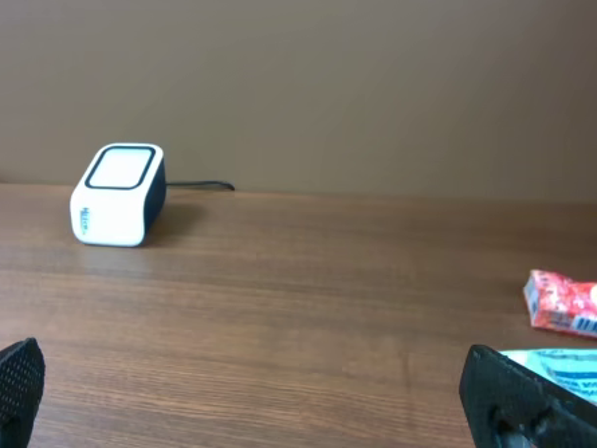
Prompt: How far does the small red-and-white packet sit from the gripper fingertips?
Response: 38.1 cm.

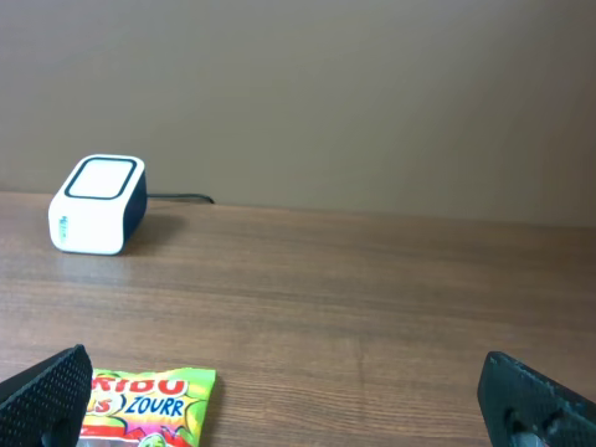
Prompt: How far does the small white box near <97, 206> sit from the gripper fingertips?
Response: 43.7 cm.

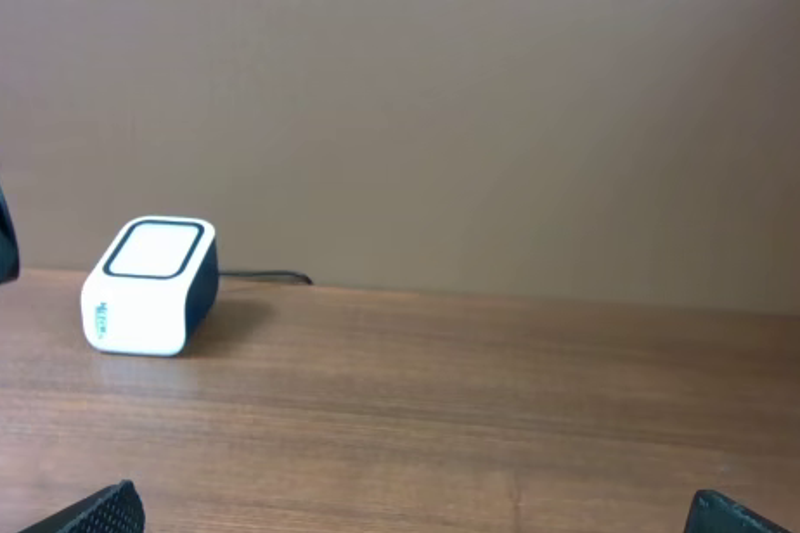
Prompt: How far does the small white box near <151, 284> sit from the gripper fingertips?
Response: 44.0 cm.

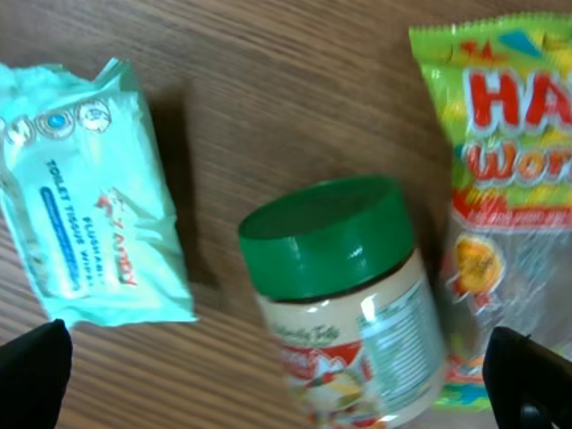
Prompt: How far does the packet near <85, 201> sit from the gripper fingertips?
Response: 12.7 cm.

